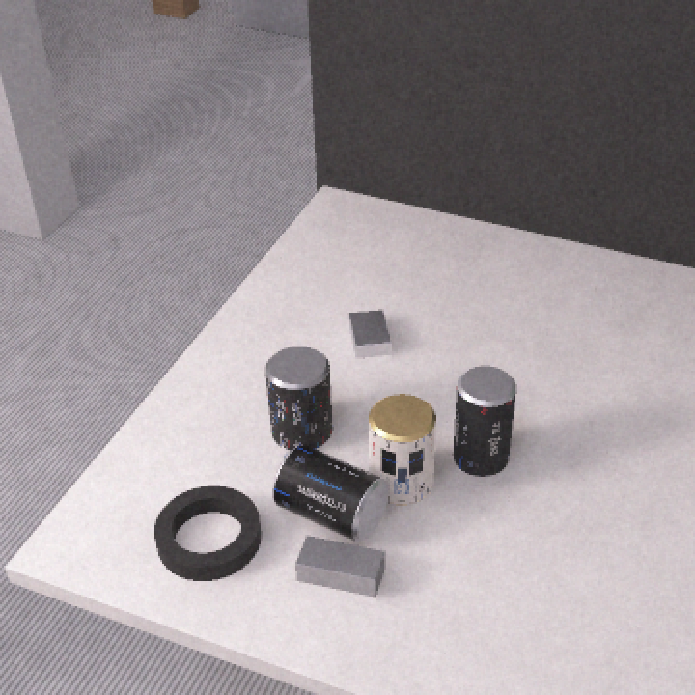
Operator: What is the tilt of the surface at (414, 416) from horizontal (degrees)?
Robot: 0
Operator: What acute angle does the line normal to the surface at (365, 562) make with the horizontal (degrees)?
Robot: 90
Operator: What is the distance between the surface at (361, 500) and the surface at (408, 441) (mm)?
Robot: 80
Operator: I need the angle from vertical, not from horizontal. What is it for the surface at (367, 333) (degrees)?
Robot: 90
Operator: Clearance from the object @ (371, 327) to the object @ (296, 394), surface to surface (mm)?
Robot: 112
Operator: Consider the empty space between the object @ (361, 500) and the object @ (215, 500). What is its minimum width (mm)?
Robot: 20
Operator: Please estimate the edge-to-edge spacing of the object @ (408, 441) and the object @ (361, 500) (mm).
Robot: 7
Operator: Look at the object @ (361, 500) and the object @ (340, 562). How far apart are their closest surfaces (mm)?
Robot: 9
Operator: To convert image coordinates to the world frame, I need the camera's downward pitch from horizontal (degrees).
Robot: 41
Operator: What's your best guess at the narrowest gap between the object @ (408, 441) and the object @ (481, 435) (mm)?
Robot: 32
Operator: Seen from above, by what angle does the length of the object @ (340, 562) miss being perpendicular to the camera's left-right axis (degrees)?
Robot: 73
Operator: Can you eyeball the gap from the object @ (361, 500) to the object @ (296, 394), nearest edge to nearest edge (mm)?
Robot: 37
